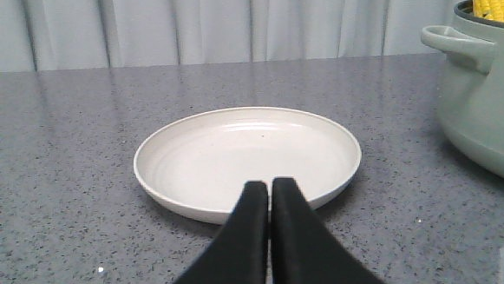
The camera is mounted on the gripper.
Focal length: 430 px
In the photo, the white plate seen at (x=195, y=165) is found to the left of the gripper.
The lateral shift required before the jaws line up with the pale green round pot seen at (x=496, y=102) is 18.2 centimeters right.
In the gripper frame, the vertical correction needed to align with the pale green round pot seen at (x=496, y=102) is 5.4 centimeters down.
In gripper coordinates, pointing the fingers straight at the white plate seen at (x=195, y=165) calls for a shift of 6.3 centimeters left and 13.1 centimeters down.
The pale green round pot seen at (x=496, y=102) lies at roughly 33.9 centimeters from the camera.
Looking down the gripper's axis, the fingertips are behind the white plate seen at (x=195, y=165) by 25.0 centimeters.
